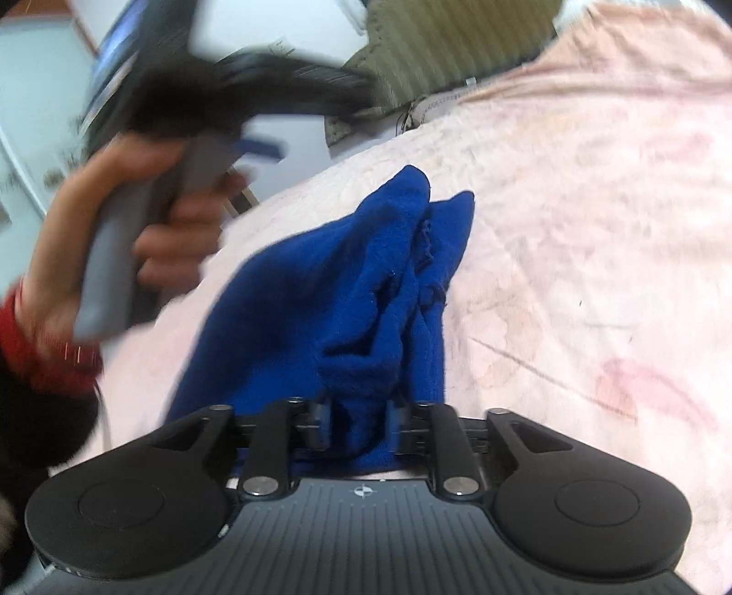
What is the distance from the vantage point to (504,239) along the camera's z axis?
0.22 meters

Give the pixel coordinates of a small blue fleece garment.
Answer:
(347,292)

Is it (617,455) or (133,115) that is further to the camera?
(133,115)

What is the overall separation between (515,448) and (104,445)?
17.78 inches

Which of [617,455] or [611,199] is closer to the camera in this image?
[617,455]

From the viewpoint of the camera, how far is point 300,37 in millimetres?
1127

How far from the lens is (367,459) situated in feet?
0.41

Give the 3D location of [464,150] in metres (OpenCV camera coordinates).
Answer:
(0.132, -0.200, 0.390)

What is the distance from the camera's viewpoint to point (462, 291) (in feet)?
0.66

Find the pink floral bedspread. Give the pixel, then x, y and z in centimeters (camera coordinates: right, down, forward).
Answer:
(571, 228), at (13.6, -5.1, 18.6)

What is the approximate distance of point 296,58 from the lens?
136 millimetres

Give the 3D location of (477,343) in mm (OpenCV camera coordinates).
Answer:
(59, 18, 167)

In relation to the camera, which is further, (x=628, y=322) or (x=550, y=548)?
(x=628, y=322)

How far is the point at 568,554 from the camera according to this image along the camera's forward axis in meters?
0.04

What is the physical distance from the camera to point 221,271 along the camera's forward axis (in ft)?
1.78

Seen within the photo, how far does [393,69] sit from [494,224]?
4.385 ft

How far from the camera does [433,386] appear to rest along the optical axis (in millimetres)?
144

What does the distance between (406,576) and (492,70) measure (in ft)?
5.43

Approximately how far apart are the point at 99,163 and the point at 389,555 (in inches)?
6.80
